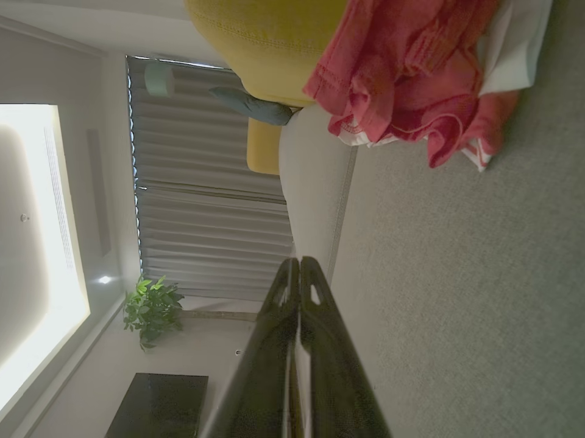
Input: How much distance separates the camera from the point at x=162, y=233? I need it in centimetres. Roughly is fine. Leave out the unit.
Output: 405
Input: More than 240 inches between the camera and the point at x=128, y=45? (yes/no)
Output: no
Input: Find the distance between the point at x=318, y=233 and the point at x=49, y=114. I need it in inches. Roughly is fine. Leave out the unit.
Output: 117
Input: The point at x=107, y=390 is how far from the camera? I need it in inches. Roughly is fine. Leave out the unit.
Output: 105
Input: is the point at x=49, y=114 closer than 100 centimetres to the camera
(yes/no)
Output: no
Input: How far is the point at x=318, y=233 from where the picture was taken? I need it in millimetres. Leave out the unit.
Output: 734
